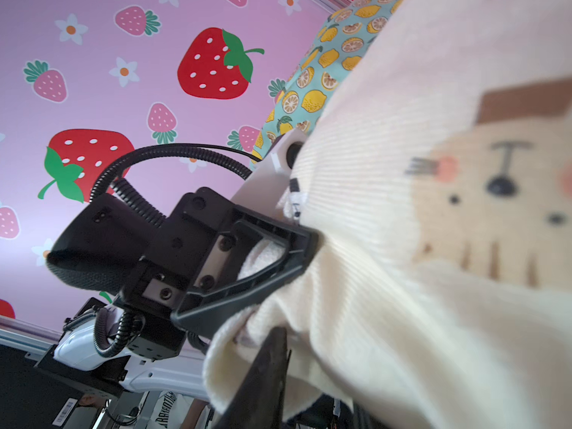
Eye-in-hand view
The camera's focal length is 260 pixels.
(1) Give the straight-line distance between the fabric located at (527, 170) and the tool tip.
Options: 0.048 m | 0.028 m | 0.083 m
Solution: 0.083 m
